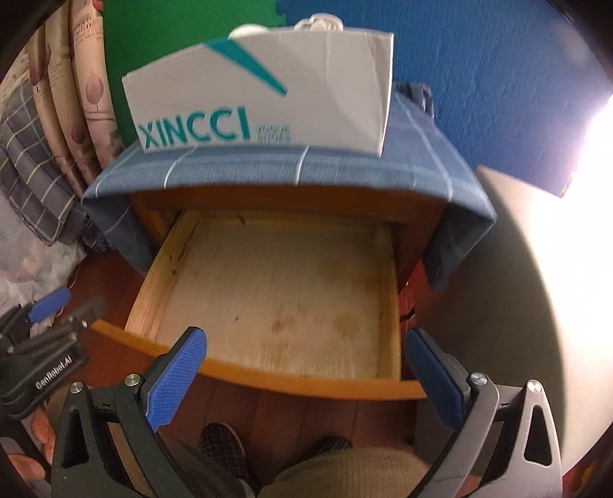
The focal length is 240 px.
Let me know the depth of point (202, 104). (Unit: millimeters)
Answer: approx. 176 millimeters
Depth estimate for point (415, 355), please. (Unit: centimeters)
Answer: approx. 9.2 centimeters
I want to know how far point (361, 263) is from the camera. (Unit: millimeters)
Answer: approx. 392 millimeters
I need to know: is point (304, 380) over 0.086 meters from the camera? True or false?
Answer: true
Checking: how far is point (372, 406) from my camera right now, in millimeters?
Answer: approx. 463 millimeters
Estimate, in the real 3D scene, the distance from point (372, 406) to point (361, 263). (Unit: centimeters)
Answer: approx. 35.4 centimeters
